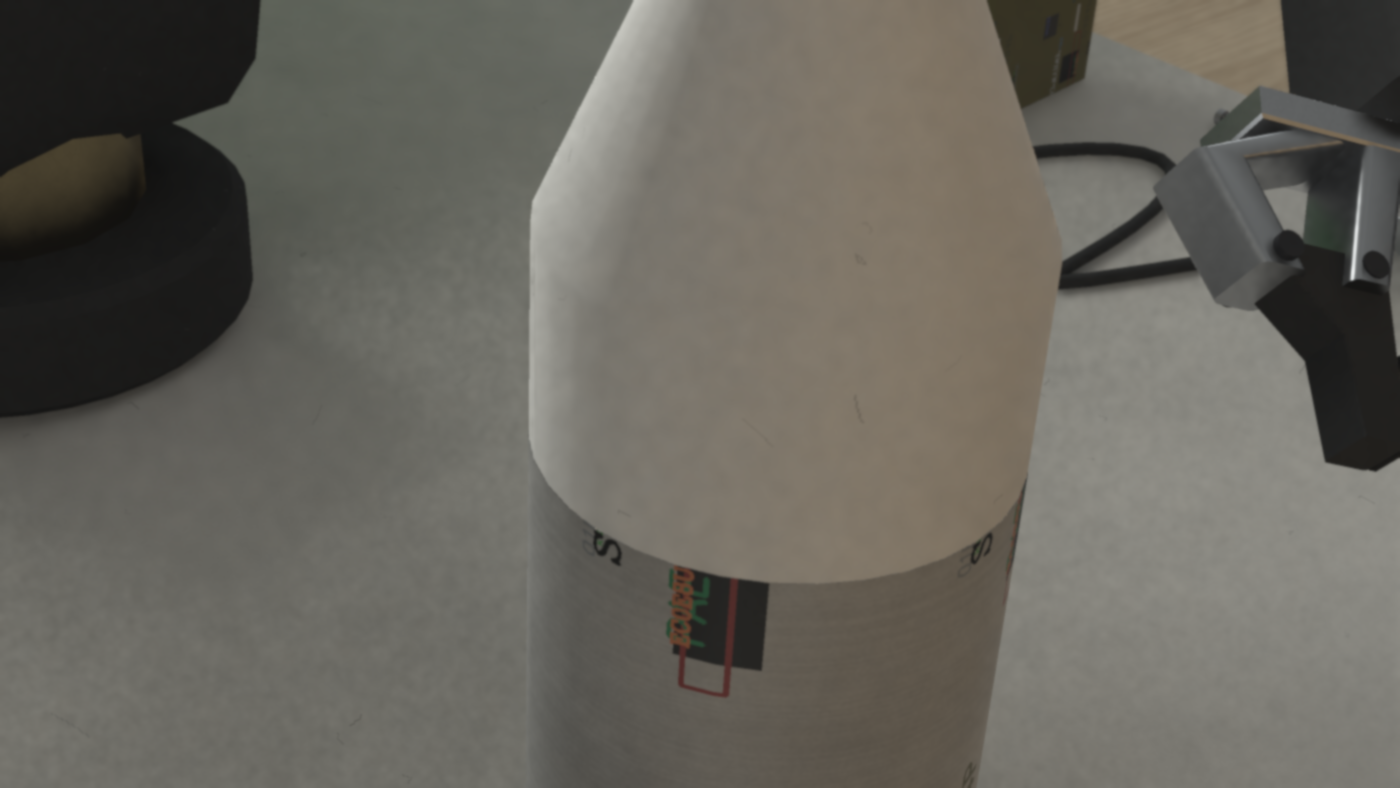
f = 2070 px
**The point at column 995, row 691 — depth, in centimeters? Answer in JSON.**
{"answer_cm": 49.7}

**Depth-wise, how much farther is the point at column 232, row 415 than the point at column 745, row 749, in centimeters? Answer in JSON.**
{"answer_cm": 28.2}

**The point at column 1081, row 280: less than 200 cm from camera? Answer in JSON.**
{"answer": true}

